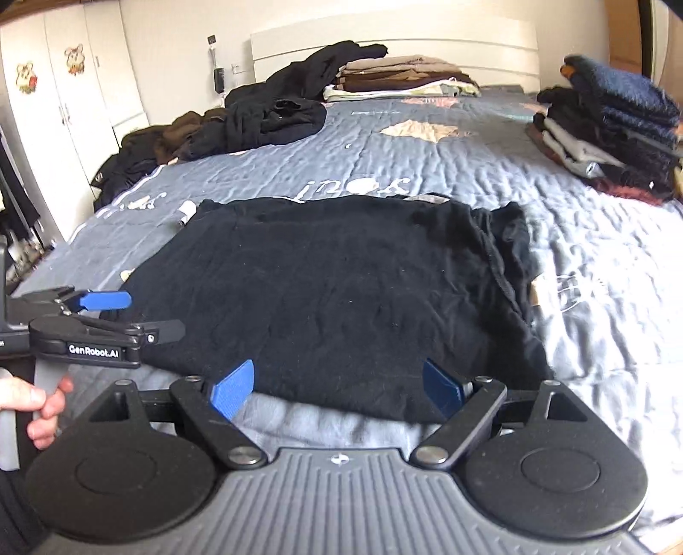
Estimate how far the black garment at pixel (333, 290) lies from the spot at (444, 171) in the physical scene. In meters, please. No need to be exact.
Approximately 0.39 meters.
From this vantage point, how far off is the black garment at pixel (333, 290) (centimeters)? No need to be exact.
Approximately 34 centimeters.
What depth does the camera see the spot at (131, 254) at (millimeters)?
Approximately 494 millimeters.
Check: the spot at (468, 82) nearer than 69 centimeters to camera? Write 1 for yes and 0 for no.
0
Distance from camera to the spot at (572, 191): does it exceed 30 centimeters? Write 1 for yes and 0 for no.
1
